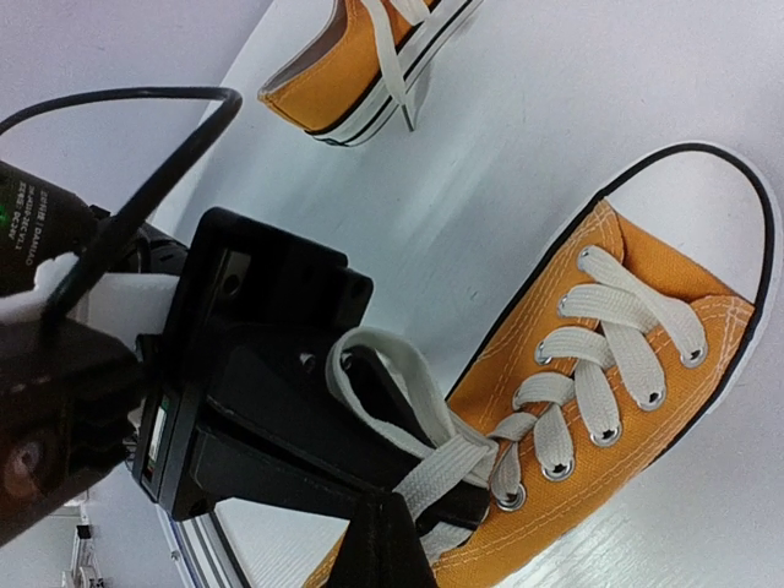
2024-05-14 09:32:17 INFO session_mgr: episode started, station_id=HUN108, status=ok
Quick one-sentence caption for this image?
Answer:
A black robot gripper works at the white laces of an orange sneaker on a pale tabletop, with another orange sneaker nearby.
I want to point straight at the top eyelets at pixel <512, 500>. In my camera view, up or down?
Answer:
The gripper should go down.
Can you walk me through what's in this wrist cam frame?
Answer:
A black robot gripper is at a white lace on an orange canvas sneaker with a white toe cap. A second orange sneaker sits near the top of the frame, on the same pale surface. A black cable and dark robot hardware are on the left.
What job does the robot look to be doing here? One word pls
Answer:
Lacing
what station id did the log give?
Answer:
HUN108
What's the lateral misalignment of the top eyelets at pixel <512, 500> relative to the jaws, in inches?
Answer:
Around 1.4in right.
